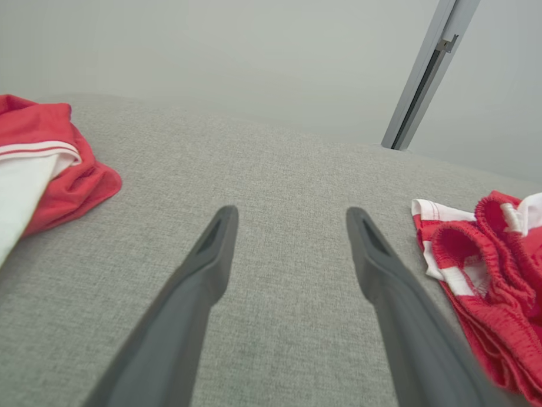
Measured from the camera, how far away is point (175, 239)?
20.2cm

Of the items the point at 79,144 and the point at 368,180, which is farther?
the point at 368,180

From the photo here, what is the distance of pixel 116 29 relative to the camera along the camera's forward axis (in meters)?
0.602

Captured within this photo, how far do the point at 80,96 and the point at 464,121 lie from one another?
0.725 m

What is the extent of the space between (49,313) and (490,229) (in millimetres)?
267

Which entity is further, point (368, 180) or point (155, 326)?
point (368, 180)

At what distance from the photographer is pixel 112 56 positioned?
2.093 ft

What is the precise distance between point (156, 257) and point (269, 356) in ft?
0.303

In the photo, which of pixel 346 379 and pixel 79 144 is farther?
pixel 79 144

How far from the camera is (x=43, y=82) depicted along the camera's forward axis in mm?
703

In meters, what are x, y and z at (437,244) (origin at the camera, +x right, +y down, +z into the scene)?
(0.119, 0.029, 0.195)

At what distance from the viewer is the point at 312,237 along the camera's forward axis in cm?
21.5

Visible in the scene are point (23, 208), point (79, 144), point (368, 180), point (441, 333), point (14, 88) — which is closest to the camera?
point (441, 333)

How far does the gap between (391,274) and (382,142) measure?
66.0cm

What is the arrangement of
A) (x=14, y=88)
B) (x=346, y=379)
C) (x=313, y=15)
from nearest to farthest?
(x=346, y=379) → (x=313, y=15) → (x=14, y=88)

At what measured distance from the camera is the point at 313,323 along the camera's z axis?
6.47 inches

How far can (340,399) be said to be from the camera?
13.8cm

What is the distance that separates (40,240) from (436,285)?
0.858 feet

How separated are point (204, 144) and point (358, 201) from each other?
0.167m

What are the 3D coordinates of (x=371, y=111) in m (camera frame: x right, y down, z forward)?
(0.228, -0.208, 0.627)

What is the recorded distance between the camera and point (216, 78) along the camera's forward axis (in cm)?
63.4

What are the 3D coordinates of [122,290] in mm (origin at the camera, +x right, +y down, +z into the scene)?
(-83, 49, 171)

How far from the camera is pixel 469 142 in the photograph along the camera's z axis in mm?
640
